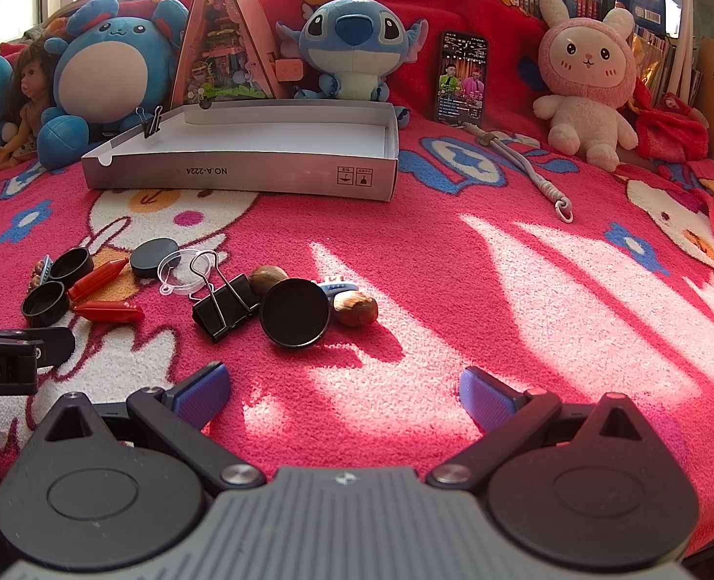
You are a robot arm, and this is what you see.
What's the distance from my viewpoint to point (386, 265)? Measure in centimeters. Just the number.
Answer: 21.7
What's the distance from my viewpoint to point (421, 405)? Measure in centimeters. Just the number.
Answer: 14.4
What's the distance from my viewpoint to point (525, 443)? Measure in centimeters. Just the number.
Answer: 6.7
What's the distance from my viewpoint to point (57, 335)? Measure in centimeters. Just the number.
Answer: 13.1
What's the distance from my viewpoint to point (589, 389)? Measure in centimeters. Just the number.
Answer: 14.7
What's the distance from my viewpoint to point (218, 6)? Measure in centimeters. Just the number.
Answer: 35.1
